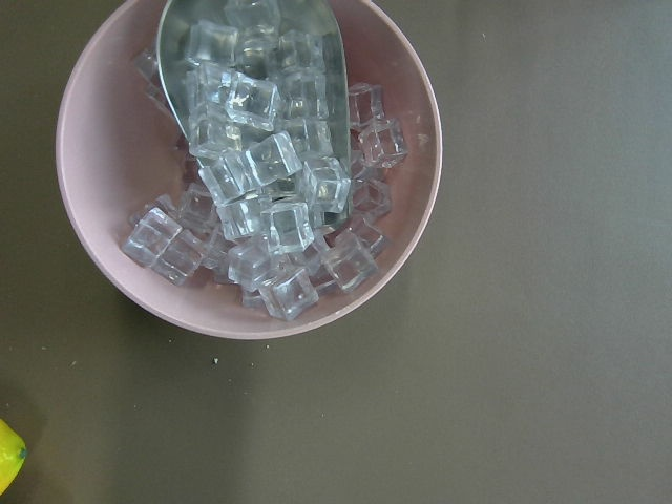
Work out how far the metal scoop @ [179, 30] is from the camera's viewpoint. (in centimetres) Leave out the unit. 25.3
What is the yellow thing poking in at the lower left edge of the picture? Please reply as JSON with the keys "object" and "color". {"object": "lemon-like fruit, partly visible", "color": "yellow"}
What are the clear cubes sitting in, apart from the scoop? A pink bowl or bucket
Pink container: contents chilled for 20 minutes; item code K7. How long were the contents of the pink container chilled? 20 minutes
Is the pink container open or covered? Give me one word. Open
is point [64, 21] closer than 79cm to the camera Yes
